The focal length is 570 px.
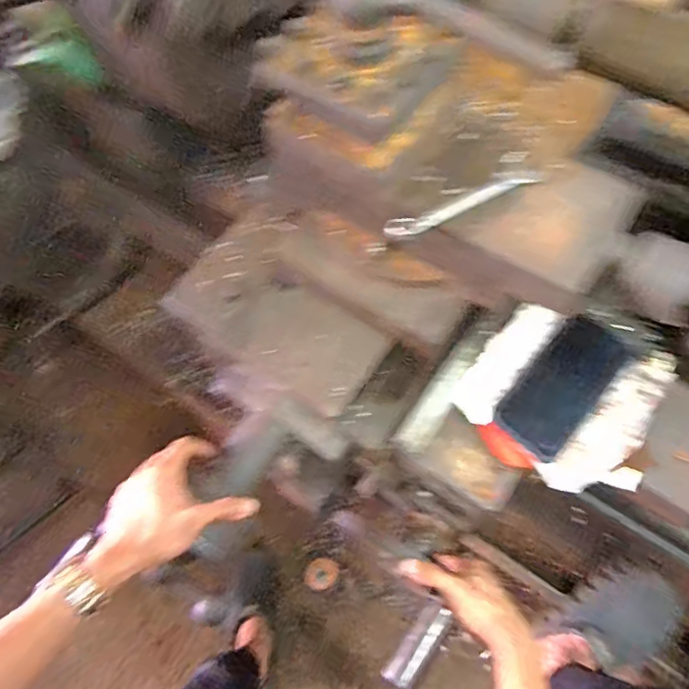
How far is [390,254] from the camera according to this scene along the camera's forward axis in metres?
0.596

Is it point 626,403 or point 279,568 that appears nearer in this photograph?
point 626,403

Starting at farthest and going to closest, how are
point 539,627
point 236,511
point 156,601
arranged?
point 156,601 > point 539,627 > point 236,511

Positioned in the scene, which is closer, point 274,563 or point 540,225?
point 540,225

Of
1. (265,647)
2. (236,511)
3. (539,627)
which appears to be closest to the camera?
(236,511)

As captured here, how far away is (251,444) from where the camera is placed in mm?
586

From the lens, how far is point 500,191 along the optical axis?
533 mm

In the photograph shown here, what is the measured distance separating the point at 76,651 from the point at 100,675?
0.076m

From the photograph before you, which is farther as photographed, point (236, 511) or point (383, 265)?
point (383, 265)

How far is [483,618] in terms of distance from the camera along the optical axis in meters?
0.558

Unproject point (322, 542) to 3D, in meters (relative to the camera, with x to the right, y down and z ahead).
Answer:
(-0.053, 0.471, 1.368)

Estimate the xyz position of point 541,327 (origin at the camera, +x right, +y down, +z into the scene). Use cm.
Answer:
(21.5, -1.9, 62.7)

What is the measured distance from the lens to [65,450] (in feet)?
4.914

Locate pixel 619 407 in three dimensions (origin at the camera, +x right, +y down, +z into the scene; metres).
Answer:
(0.275, 0.063, 0.574)

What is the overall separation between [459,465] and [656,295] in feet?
0.797

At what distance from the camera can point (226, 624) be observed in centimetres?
127.1

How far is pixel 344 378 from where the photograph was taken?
0.595 m

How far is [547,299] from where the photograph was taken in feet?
1.739

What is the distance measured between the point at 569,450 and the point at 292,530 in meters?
0.956

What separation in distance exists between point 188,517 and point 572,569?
73.1cm

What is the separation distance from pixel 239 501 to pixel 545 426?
0.311 m

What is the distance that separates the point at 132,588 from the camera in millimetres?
1315

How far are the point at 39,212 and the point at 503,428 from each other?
96.3cm
